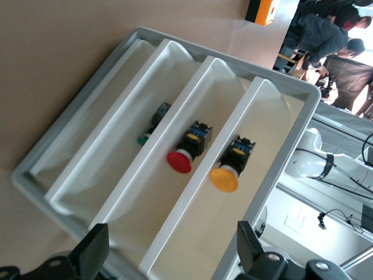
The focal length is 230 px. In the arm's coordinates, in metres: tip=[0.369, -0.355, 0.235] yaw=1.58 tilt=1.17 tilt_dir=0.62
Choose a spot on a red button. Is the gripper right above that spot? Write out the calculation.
Red button: at (179, 161)
Where the gripper would land: (2, 98)
Offset right in the picture ≈ 0.087 m
Offset up in the picture ≈ -0.085 m
Picture right, in the arm's axes = (cos(yaw), sin(yaw)) = (cos(1.58), sin(1.58)) = (-0.009, 1.000)
Picture up, in the arm's axes = (-sin(yaw), cos(yaw)) = (-1.000, -0.009)
Move = offset right × picture right + offset up × picture up = 0.087 × (-0.009, 1.000) + (-0.085) × (-1.000, -0.009) = (0.084, 0.088) m
Target = tip + move = (0.369, -0.355) + (0.084, 0.088) = (0.453, -0.267) m
Distance to move = √(0.084² + 0.088²) = 0.122 m
Lined up (within 0.02 m)? 0.122 ≥ 0.02, so no
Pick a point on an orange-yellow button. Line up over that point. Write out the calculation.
Orange-yellow button: at (224, 178)
Where the gripper would land: (2, 98)
Offset right in the picture ≈ 0.098 m
Offset up in the picture ≈ -0.081 m
Picture right, in the arm's axes = (cos(yaw), sin(yaw)) = (cos(1.58), sin(1.58)) = (-0.009, 1.000)
Picture up, in the arm's axes = (-sin(yaw), cos(yaw)) = (-1.000, -0.009)
Move = offset right × picture right + offset up × picture up = 0.098 × (-0.009, 1.000) + (-0.081) × (-1.000, -0.009) = (0.080, 0.099) m
Target = tip + move = (0.369, -0.355) + (0.080, 0.099) = (0.449, -0.256) m
Distance to move = √(0.080² + 0.099²) = 0.127 m
Lined up before moving (within 0.02 m)? 0.127 ≥ 0.02, so no
